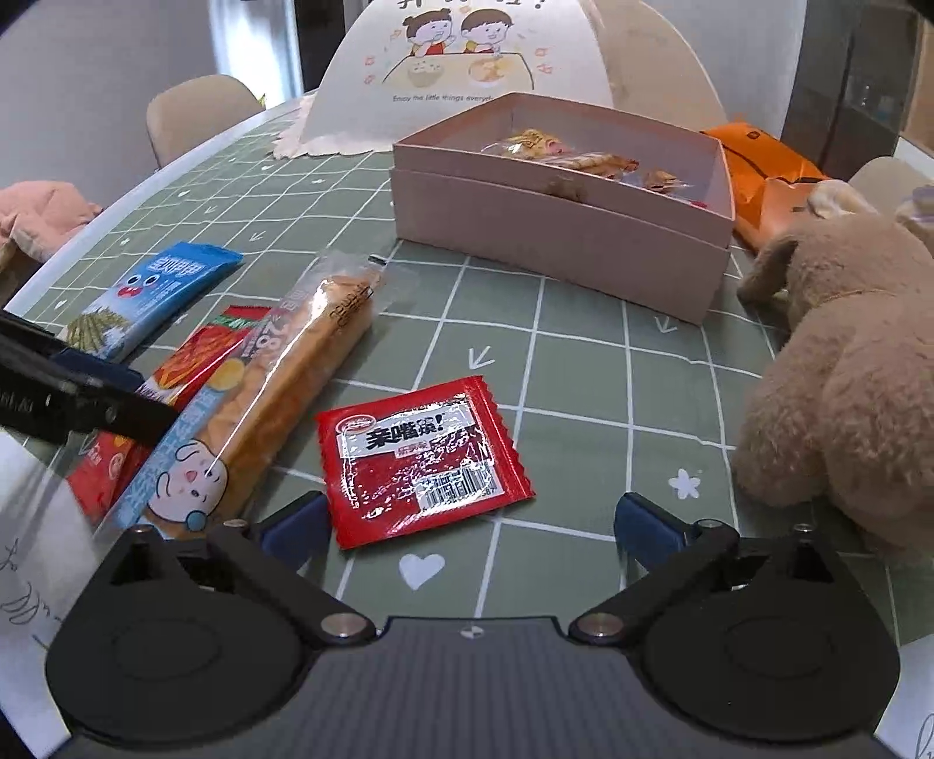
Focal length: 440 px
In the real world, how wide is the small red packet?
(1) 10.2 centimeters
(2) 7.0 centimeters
(2) 7.0 centimeters

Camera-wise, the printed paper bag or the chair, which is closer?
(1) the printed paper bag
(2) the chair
(1) the printed paper bag

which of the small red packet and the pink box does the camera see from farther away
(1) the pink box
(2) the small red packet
(1) the pink box

